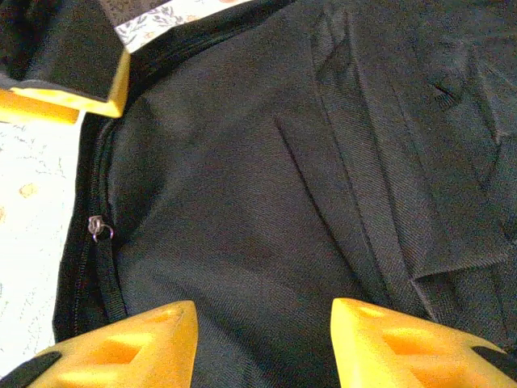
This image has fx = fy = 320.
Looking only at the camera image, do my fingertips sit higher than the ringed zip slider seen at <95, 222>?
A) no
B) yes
A)
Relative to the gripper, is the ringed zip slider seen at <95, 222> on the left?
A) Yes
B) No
A)
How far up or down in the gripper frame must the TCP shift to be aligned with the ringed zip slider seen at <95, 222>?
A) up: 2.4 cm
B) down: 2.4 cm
B)
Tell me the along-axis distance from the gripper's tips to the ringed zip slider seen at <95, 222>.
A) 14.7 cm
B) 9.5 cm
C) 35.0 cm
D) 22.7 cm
B)
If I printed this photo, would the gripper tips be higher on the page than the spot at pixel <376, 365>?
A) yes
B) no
A)
